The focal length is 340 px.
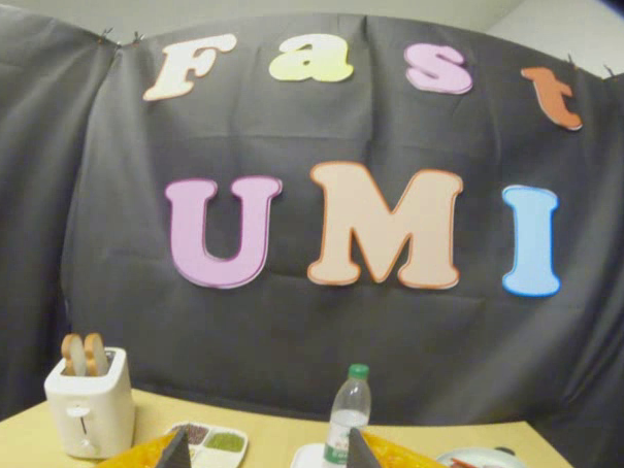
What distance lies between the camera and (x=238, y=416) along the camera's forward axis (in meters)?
0.624

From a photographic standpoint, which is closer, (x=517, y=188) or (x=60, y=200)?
(x=517, y=188)

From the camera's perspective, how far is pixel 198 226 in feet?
2.753

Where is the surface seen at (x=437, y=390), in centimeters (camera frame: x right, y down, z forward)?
(32.1, 41.7, 70.2)

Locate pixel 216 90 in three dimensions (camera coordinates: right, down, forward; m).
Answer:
(-0.270, -0.520, 0.920)

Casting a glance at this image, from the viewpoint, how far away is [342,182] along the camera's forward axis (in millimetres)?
820

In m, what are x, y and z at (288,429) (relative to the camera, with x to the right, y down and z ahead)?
(-0.042, 0.463, 0.592)

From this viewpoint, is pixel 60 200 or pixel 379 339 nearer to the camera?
pixel 379 339

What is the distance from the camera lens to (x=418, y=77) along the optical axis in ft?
2.797

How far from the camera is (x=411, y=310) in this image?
2.447 ft

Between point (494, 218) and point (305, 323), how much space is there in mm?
559

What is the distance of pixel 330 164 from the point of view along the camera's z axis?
83.1 cm

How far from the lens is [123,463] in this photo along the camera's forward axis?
0.262ft

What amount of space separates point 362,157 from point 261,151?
25.7 cm

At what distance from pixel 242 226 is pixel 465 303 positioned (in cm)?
58.2

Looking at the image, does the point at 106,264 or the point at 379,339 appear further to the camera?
the point at 106,264

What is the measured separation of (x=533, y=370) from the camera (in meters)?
0.673

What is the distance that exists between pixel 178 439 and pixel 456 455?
593mm

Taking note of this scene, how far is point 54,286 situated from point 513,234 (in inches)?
53.26

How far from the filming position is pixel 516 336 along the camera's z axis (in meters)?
0.701

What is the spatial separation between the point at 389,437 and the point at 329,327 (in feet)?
1.063
